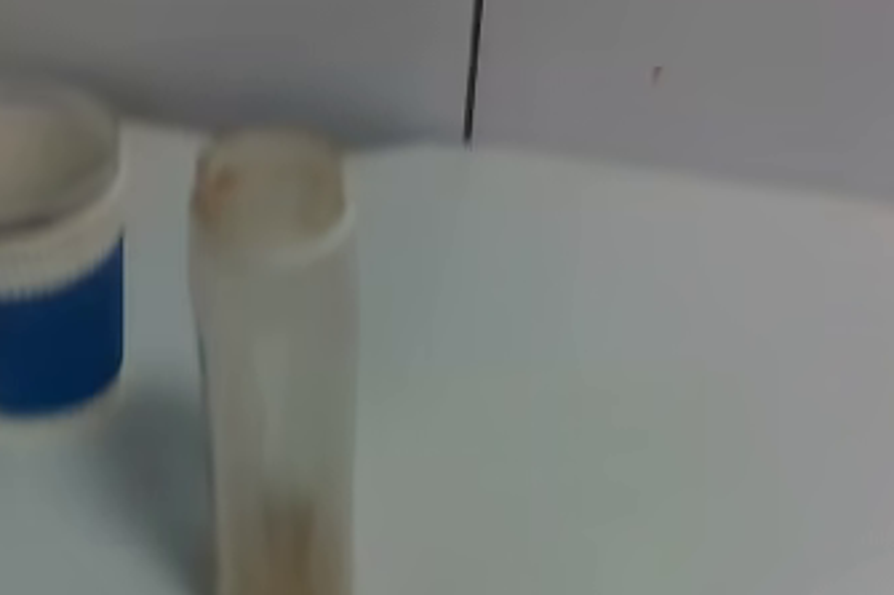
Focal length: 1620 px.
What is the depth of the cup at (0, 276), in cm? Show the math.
True span ≈ 10.5 cm
Opposite edges: (0, 84), (0, 409)
Apparent span = 409 − 84 = 325 px
Distance = focal length × true span / apparent span = 1620 × 10.5 / 325 = 52.3 cm
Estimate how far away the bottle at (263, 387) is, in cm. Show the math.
True span ≈ 3.9 cm
Opposite edges: (205, 390), (354, 384)
Apparent span = √((354 − 205)² + (390 − 384)²) = 149 px
Distance = focal length × true span / apparent span = 1620 × 3.9 / 149 = 42.4 cm
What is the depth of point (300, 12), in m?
0.692
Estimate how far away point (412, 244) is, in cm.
62.6
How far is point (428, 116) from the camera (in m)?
0.698
